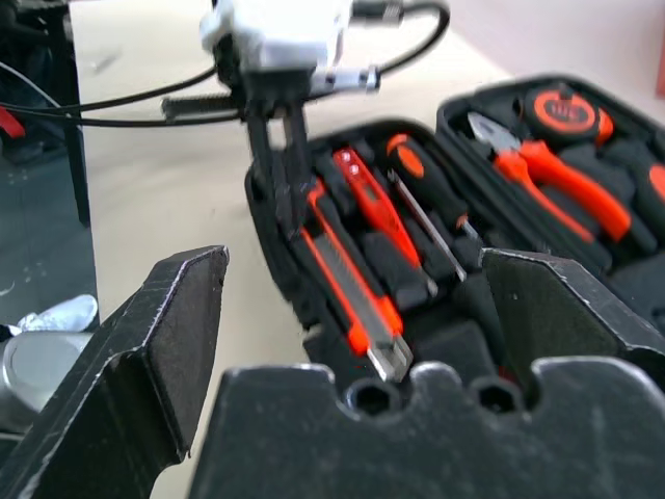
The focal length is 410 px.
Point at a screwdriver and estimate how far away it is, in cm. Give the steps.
Location: (414, 165)
Edge pixels: (422, 199), (446, 179)
Size in the image = √((446 − 422)² + (199 − 179)²) = 31 px
True size ≈ 2.1 cm
Distance = focal length × true size ÷ size in the image = 410 × 2.1 ÷ 31 = 27.8 cm
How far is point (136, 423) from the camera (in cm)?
6.1
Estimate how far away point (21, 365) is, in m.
0.331
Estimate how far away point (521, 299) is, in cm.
8.5
